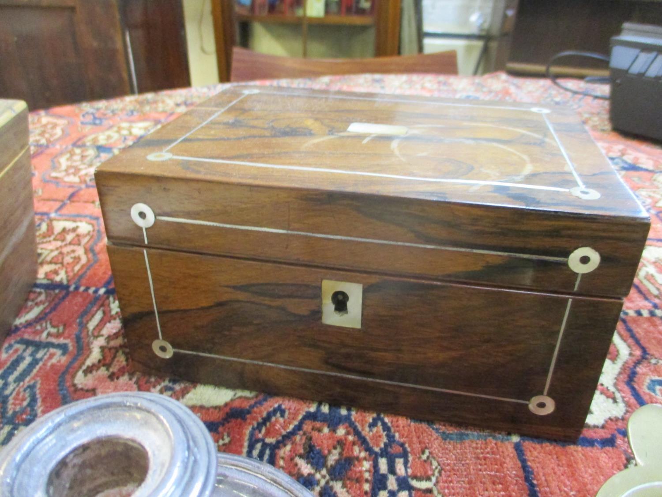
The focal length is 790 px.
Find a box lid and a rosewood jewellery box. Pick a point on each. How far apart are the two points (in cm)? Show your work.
Box lid: pixel (382, 189), depth: about 37.6 cm
Rosewood jewellery box: pixel (378, 253), depth: about 38.5 cm
Offset across the image: about 3.0 cm
Depth offset = 38.5 - 37.6 = 0.9 cm
Total distance = sqrt(offset across the image^2 + depth offset^2) = sqrt(3.0^2 + 0.9^2) = 3.1 cm
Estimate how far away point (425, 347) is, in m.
0.405
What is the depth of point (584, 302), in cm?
37.5
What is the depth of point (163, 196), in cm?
39.3
